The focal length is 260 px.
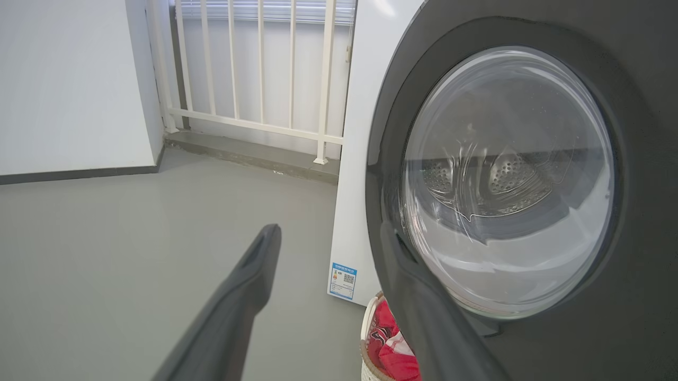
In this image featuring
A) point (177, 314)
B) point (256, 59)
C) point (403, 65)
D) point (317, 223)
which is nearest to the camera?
point (403, 65)

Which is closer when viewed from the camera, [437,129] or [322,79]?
[437,129]

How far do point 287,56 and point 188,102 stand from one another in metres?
0.678

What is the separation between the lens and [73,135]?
1.038m

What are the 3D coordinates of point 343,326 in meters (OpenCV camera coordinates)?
(0.013, 0.333, 0.619)

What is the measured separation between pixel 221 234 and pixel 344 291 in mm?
483

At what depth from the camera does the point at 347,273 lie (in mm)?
626

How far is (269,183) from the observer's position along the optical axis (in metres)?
1.278

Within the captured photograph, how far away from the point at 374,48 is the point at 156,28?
55.26 inches

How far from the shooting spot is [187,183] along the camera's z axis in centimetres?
119.3

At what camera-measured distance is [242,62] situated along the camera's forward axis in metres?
1.299

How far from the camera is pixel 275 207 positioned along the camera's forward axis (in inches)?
42.43

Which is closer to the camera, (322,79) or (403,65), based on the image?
(403,65)

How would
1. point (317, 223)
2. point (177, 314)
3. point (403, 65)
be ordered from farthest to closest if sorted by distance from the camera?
point (317, 223) → point (177, 314) → point (403, 65)

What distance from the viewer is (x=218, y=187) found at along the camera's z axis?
1191 millimetres

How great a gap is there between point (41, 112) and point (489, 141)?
1514 mm

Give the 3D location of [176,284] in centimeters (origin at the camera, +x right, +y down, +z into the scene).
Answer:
(-42.3, 26.3, 68.7)

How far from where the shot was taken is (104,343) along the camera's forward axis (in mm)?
527

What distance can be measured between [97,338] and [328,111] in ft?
3.576

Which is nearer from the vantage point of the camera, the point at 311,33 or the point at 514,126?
the point at 514,126

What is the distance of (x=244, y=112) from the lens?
1.417 metres

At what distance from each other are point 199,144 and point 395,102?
1376 millimetres

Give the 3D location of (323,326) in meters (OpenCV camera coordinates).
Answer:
(-0.034, 0.331, 0.615)
